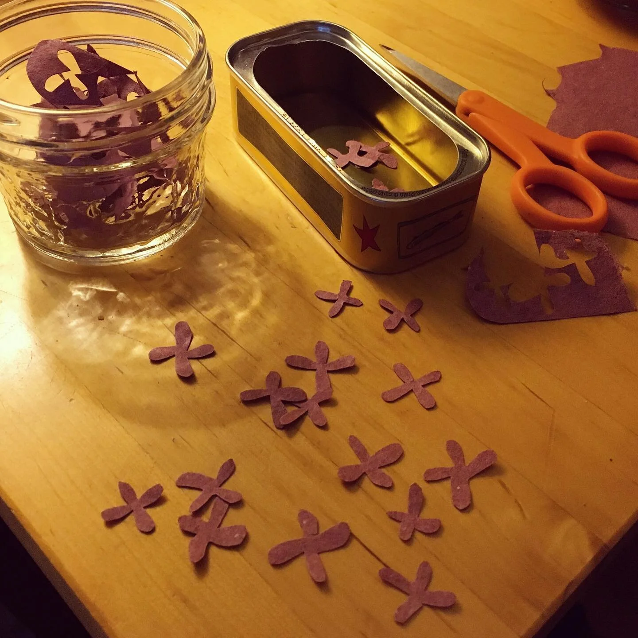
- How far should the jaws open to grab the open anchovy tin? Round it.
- 6 cm
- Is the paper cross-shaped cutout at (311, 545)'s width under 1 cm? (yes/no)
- No
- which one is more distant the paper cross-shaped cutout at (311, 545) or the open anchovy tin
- The open anchovy tin
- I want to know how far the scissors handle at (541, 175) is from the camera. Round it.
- 36 cm
